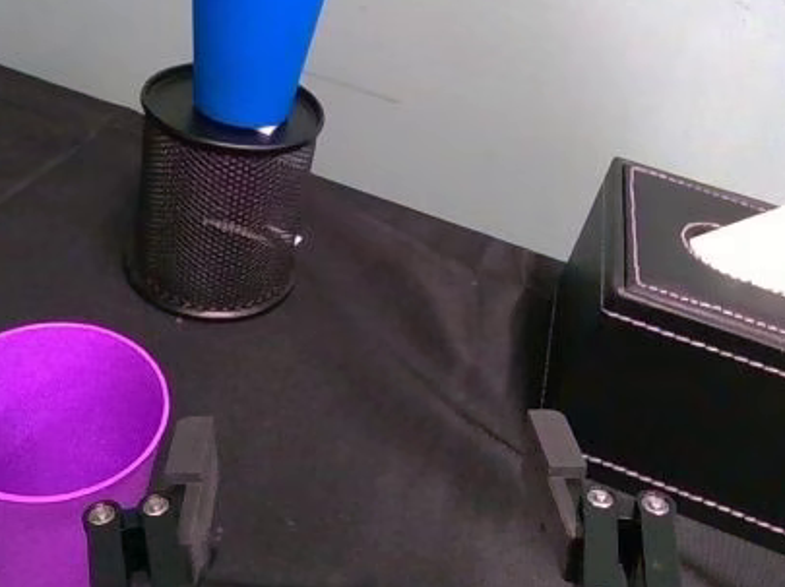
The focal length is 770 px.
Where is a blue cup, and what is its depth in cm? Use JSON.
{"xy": [260, 18], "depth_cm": 30.6}
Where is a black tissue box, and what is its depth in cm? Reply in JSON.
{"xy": [743, 369], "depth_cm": 27.7}
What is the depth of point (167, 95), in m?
0.350
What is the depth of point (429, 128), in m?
0.760
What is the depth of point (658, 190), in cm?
36.3
